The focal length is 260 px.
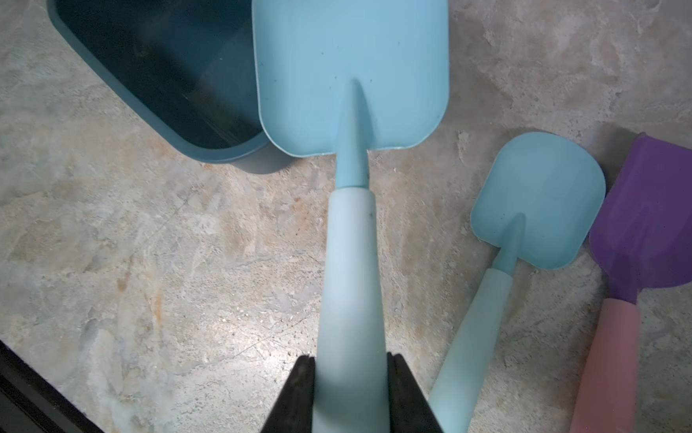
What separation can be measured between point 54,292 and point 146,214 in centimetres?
10.5

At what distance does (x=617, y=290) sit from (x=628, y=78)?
0.491 feet

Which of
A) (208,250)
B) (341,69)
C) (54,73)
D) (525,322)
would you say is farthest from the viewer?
(54,73)

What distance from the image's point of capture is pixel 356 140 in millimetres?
113

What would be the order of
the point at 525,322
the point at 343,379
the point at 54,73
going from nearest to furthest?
the point at 343,379 → the point at 525,322 → the point at 54,73

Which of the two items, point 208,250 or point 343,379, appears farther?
point 208,250

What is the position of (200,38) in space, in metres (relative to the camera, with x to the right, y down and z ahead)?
(-0.141, -0.160, 0.256)

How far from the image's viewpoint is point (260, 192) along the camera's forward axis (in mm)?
225

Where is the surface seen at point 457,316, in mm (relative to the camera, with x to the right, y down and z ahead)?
(79, 66, 188)

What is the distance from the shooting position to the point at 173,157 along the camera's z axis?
0.801ft

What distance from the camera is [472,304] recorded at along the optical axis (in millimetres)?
179

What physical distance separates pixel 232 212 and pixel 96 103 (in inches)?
7.55

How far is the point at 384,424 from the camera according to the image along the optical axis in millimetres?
64

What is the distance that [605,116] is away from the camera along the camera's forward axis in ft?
0.656

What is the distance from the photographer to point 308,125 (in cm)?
12.9

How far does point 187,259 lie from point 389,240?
17.0 centimetres

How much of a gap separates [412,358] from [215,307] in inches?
6.20

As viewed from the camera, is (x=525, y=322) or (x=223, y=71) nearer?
(x=525, y=322)

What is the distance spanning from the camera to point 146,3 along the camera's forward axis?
0.779 ft

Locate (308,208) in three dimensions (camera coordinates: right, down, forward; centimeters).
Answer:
(-3.1, -0.6, 21.7)

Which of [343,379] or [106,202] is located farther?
[106,202]

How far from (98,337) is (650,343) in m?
0.410

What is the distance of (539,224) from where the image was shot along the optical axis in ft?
0.620
